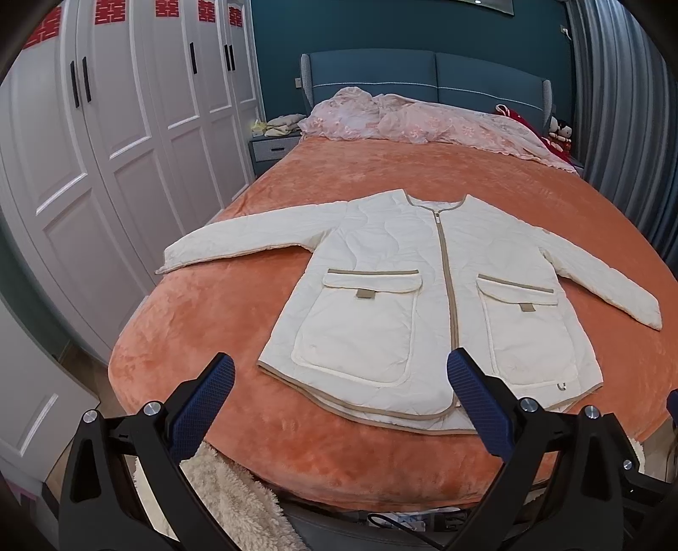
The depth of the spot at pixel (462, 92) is 1.33 meters.
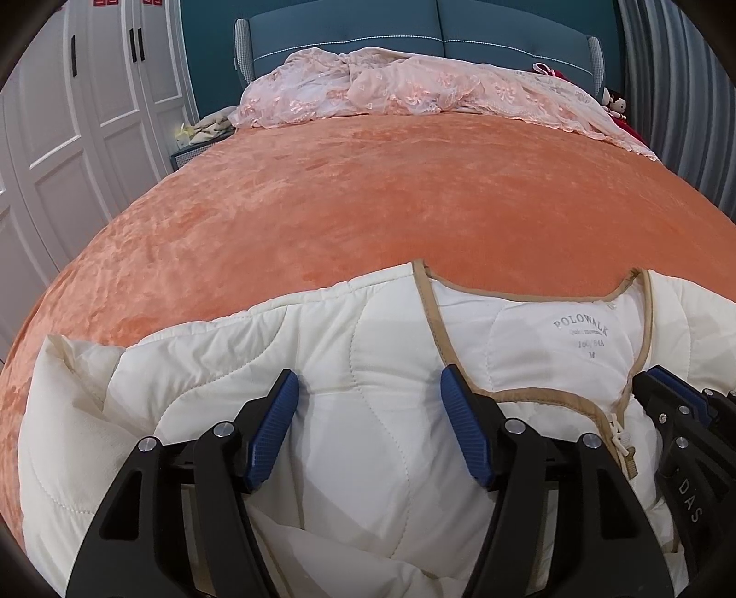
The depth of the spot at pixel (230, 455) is 0.06 meters.
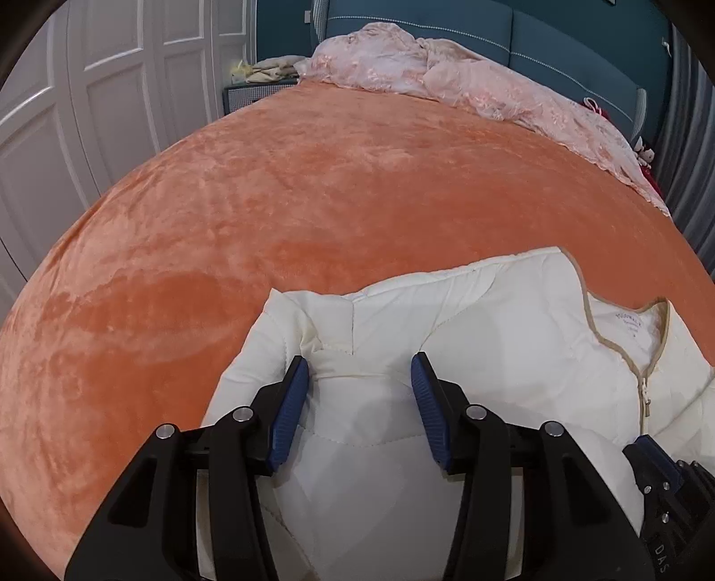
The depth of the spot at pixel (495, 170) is 0.33 meters.
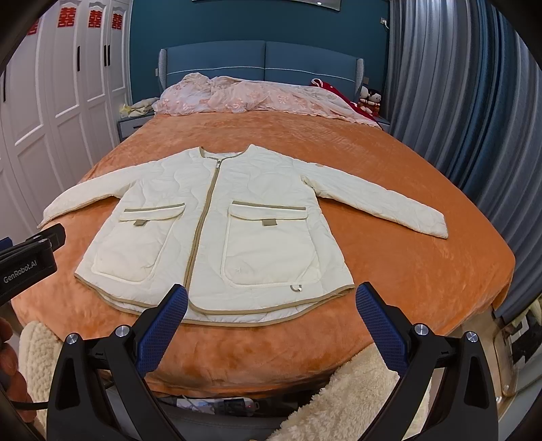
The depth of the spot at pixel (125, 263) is 0.29 meters.
